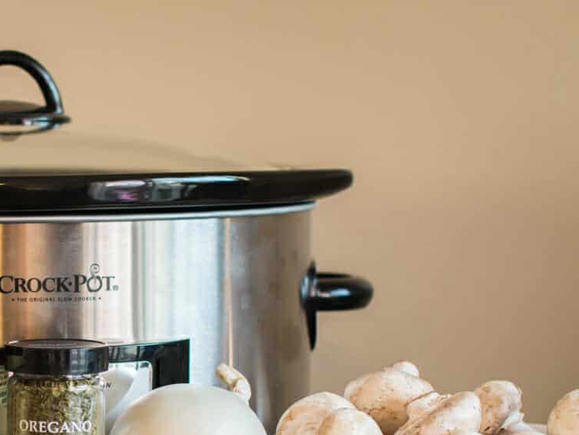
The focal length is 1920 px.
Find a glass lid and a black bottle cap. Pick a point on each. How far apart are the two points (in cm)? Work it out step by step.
Glass lid: pixel (5, 172), depth ≈ 99.6 cm
Black bottle cap: pixel (56, 357), depth ≈ 92.2 cm
Gap in the image plane ≈ 9.9 cm
Depth gap = 99.6 − 92.2 = 7.4 cm
Straight-line distance = √(gap in the image plane² + depth gap²) = √(9.9² + 7.4²) = 12.4 cm
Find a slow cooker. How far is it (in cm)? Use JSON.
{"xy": [28, 256], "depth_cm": 99.4}
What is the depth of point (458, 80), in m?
1.303
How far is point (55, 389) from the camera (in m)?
0.926
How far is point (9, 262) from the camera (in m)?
0.994
